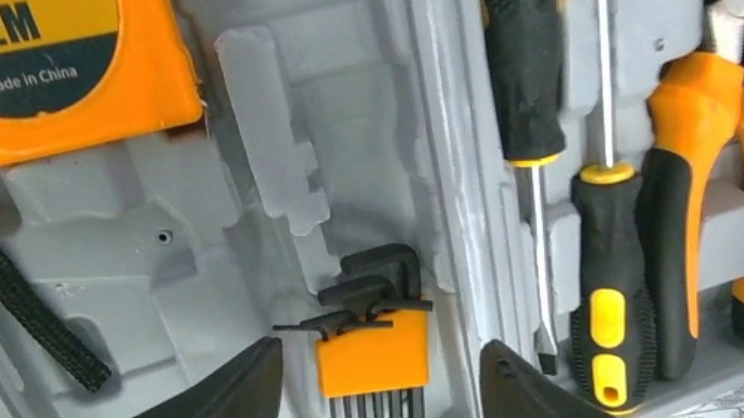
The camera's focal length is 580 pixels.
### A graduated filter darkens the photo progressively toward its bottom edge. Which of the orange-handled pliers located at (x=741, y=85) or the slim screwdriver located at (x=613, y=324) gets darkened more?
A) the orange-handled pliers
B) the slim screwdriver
B

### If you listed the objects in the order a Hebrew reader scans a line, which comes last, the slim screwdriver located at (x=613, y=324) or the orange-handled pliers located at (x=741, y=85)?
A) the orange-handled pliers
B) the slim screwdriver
B

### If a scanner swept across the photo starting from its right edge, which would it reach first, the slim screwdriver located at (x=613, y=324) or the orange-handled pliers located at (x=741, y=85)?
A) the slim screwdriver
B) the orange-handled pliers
B

